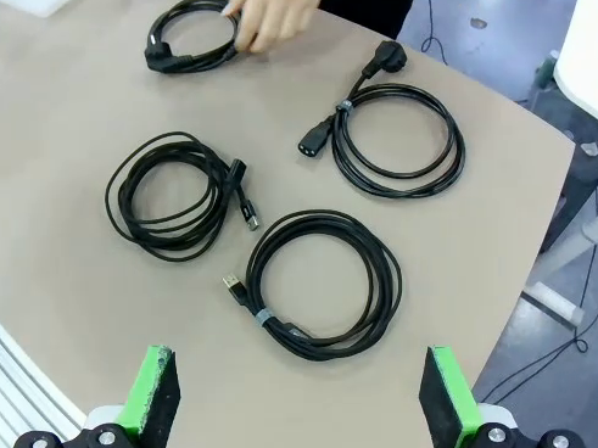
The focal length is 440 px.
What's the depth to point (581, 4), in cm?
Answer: 62.3
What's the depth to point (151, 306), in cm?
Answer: 44.0
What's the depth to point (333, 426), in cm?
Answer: 38.8
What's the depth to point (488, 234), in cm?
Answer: 45.6
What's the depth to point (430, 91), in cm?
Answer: 52.9
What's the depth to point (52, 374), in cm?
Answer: 41.5
